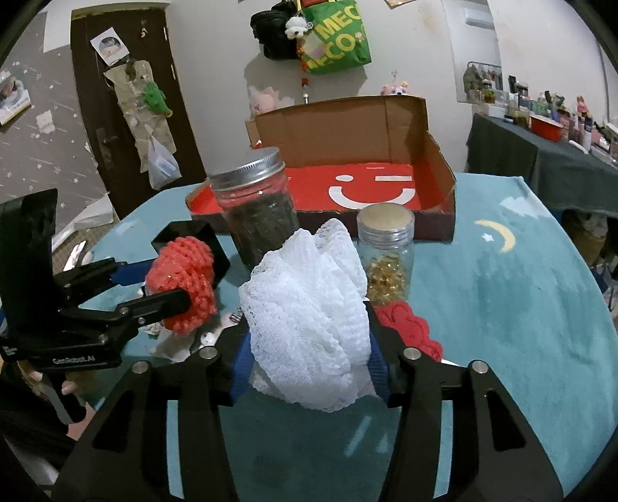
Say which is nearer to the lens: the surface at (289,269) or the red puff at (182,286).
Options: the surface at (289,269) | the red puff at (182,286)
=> the surface at (289,269)
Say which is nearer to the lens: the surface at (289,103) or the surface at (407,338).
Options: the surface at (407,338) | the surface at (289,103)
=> the surface at (407,338)
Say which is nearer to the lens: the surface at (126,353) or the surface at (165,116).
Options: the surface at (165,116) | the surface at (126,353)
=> the surface at (126,353)
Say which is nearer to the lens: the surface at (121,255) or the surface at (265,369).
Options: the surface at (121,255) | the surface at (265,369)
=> the surface at (265,369)
